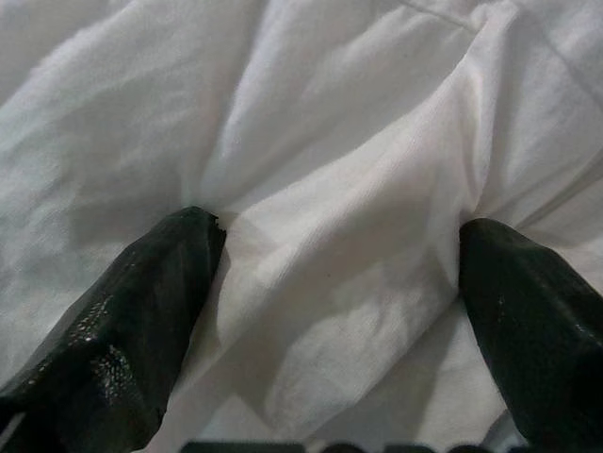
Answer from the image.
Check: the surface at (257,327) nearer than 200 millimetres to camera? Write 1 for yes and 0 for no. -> 1
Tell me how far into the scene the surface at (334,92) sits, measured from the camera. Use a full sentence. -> The camera sees the surface at (334,92) at a depth of 97 millimetres.
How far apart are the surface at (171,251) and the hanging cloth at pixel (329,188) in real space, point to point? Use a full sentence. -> The distance from the surface at (171,251) to the hanging cloth at pixel (329,188) is 38 millimetres.
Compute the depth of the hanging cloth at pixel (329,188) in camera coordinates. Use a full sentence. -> From the look of it, the hanging cloth at pixel (329,188) is 91 millimetres from the camera.
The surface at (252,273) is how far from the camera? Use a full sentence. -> The camera is separated from the surface at (252,273) by 88 millimetres.
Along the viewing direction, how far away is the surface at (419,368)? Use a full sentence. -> The scene depth at the surface at (419,368) is 92 millimetres.
